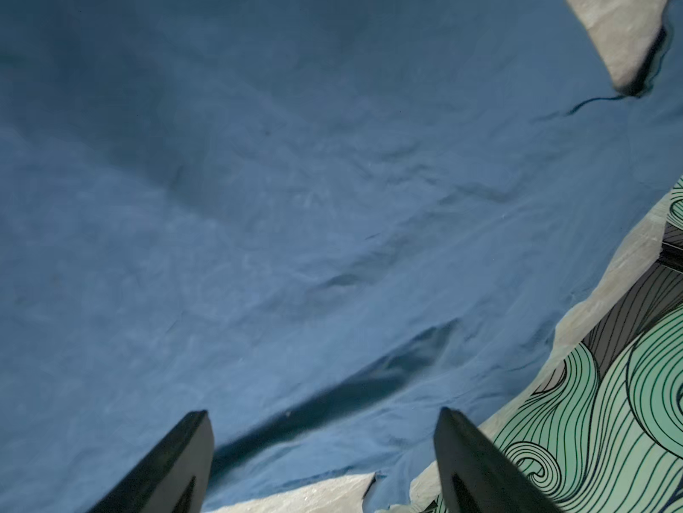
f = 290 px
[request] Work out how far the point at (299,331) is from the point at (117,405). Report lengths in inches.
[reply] 4.4 inches
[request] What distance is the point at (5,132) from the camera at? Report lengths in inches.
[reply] 3.5 inches
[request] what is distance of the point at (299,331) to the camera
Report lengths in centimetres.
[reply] 19.6 centimetres
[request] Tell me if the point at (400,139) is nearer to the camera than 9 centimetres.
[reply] no
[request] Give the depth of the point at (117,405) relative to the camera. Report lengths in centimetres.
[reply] 15.3 centimetres
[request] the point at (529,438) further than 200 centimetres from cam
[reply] no
